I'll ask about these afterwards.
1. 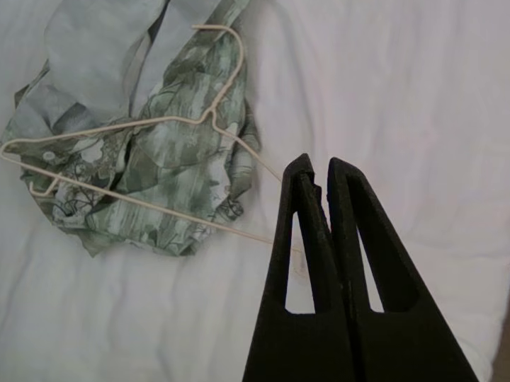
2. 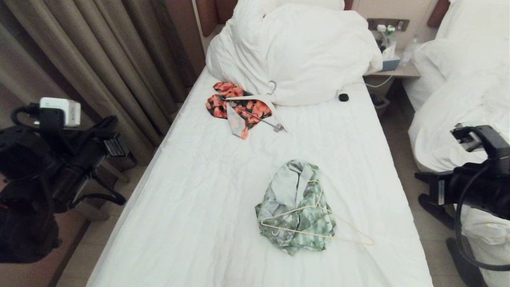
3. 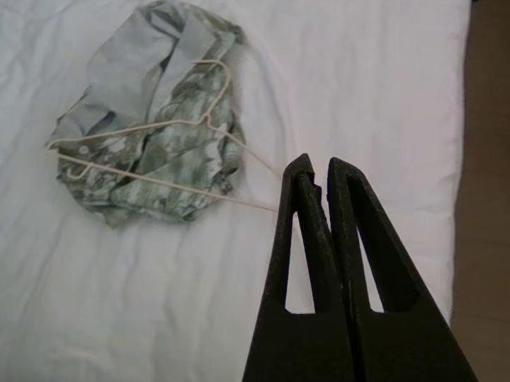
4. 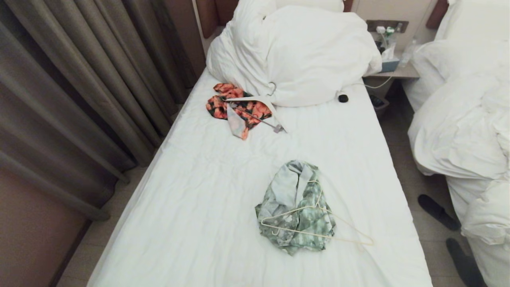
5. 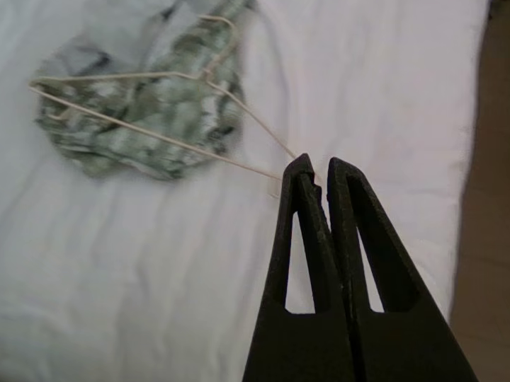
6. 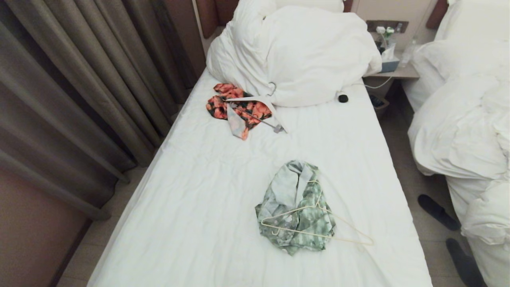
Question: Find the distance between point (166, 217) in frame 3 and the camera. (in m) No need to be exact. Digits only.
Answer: 0.66

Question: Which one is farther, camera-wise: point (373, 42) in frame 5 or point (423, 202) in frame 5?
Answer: point (373, 42) in frame 5

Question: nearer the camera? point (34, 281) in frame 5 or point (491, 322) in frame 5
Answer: point (34, 281) in frame 5

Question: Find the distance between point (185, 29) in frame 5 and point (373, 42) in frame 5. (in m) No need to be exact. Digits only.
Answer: 0.29

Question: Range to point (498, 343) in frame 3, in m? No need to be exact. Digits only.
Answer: 1.10

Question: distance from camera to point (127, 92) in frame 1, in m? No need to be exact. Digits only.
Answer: 0.51

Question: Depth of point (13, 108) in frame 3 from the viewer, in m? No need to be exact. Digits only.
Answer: 0.79

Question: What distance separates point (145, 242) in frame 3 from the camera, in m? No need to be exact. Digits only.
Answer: 0.67

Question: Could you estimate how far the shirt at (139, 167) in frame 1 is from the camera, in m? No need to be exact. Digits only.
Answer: 0.51

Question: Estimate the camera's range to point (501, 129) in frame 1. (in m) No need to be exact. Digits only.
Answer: 0.50

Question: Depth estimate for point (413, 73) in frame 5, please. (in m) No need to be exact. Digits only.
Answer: 0.67

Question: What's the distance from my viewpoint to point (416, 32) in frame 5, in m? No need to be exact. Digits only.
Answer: 0.70

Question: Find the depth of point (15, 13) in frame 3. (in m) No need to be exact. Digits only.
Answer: 0.86

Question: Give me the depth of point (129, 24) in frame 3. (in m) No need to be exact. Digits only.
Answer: 0.72

